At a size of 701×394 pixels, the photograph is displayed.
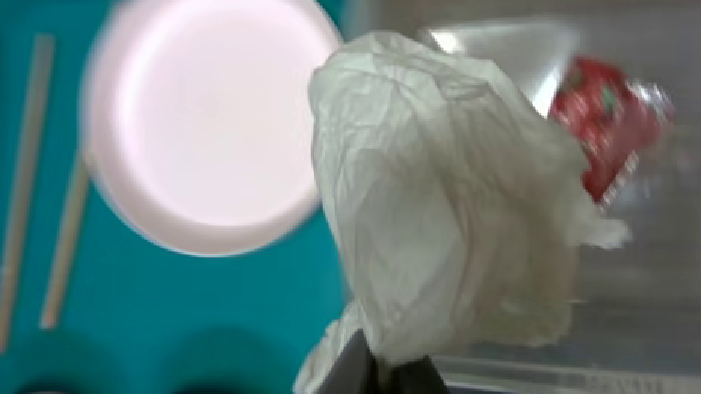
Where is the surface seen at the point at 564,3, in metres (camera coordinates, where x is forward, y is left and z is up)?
(0.256, -0.117, 0.106)

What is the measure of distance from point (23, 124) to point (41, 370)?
18.2cm

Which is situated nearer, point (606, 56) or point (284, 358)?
point (606, 56)

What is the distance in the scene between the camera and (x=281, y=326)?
321 millimetres

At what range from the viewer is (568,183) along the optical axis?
10.2 centimetres

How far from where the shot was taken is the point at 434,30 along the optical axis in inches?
10.87

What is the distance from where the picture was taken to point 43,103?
371mm

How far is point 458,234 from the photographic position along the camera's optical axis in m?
0.095

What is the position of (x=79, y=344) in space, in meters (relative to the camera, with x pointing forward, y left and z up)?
(0.367, 0.194, -0.106)

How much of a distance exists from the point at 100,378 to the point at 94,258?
0.084 meters

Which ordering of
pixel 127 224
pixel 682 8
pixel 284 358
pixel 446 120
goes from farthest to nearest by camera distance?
pixel 127 224
pixel 284 358
pixel 682 8
pixel 446 120

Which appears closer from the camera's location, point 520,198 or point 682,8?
point 520,198

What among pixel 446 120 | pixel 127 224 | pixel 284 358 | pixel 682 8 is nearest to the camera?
pixel 446 120

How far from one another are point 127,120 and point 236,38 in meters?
0.093

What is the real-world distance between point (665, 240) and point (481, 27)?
0.504ft

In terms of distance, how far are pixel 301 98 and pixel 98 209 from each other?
6.80 inches

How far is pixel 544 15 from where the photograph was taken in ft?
0.859

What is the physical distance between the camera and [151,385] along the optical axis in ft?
1.147

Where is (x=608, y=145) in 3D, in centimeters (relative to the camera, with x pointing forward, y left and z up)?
(23.5, -12.9, 2.6)

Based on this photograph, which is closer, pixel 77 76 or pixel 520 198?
pixel 520 198

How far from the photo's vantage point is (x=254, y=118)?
0.316 meters

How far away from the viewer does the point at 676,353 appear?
251 mm

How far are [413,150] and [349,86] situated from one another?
0.80 inches
